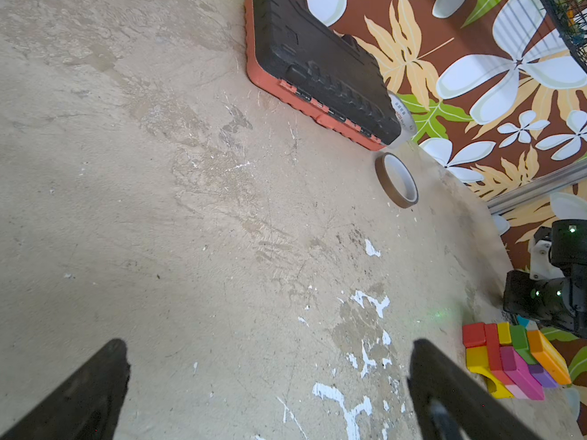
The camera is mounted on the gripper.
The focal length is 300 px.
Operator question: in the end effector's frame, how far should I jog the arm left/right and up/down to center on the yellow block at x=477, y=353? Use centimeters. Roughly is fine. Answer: right by 28 centimeters / down by 28 centimeters
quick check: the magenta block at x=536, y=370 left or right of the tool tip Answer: right
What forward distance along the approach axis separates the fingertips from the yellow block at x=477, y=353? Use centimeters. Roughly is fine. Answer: around 20 centimeters
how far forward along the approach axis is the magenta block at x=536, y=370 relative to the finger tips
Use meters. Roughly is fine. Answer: around 0.16 meters
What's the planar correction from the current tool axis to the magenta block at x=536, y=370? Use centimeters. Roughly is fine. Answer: right by 32 centimeters / down by 25 centimeters
